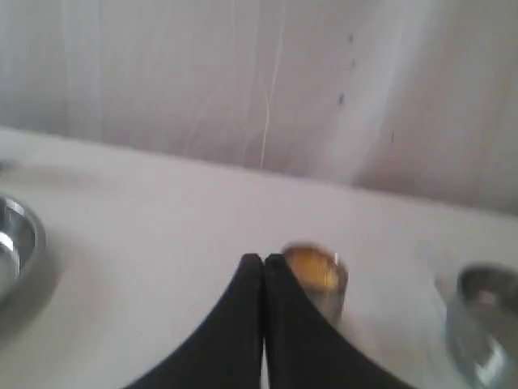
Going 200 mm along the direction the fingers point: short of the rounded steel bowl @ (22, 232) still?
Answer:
yes
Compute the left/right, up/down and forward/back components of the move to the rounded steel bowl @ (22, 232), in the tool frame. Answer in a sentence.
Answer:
Move the gripper 252 mm left, 134 mm down and 279 mm forward.
